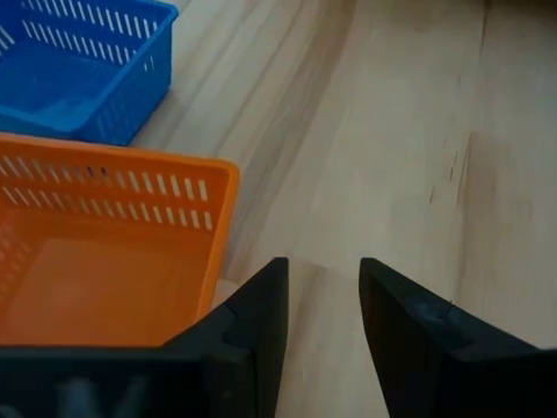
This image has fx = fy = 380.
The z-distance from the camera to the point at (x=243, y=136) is 261 millimetres.
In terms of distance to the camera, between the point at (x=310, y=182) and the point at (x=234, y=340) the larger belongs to the point at (x=310, y=182).
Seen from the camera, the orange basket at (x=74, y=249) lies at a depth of 214 millimetres.
